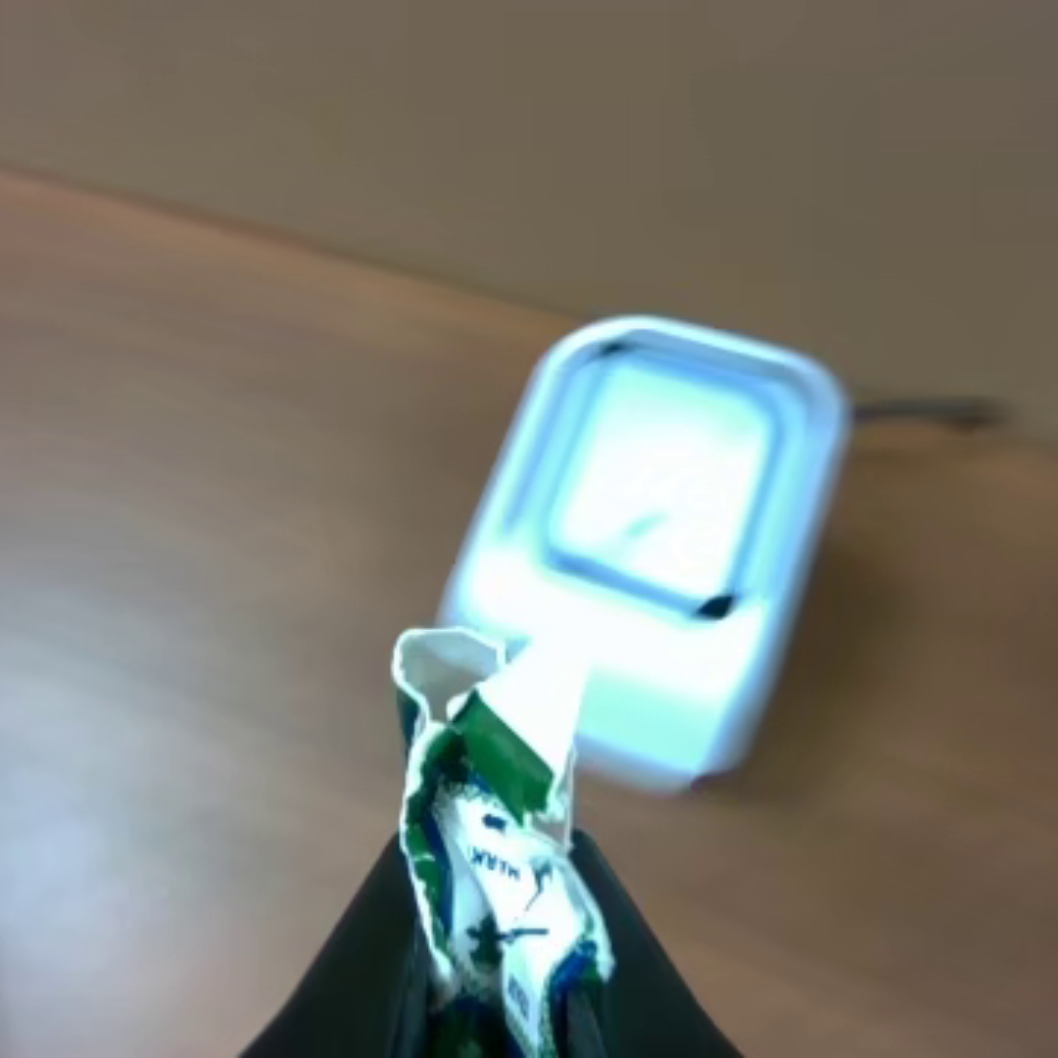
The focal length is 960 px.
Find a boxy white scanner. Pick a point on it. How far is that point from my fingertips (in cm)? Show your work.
Where the fingertips would meet: at (491, 875), depth ≈ 9.5 cm
Boxy white scanner: at (636, 556), depth ≈ 28.6 cm
Ahead = object depth − fingertip depth = 28.6 − 9.5 = 19.1 cm
Right of the fingertips ≈ 4.3 cm
Down from the fingertips ≈ -2.5 cm
Straight-line distance = √(ahead² + right² + down²) = √(19.1² + 4.3² + (-2.5)²) = 19.7 cm
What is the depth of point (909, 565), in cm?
36.4
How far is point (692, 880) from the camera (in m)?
0.298
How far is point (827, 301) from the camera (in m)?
0.385
